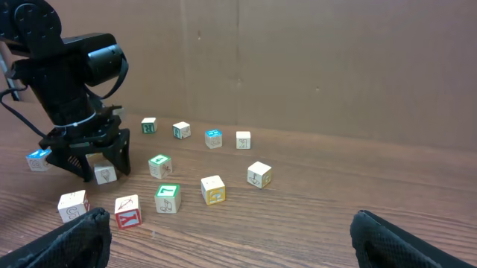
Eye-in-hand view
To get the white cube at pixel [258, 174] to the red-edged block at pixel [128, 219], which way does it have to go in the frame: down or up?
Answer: down
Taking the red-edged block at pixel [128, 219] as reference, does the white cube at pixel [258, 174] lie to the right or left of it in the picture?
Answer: right
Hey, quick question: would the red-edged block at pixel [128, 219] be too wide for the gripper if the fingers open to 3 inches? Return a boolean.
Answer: false
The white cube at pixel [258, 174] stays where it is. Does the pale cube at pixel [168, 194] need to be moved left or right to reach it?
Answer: right
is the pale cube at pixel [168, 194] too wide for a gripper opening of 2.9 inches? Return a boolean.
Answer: false
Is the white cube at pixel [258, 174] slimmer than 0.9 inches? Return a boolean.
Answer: false
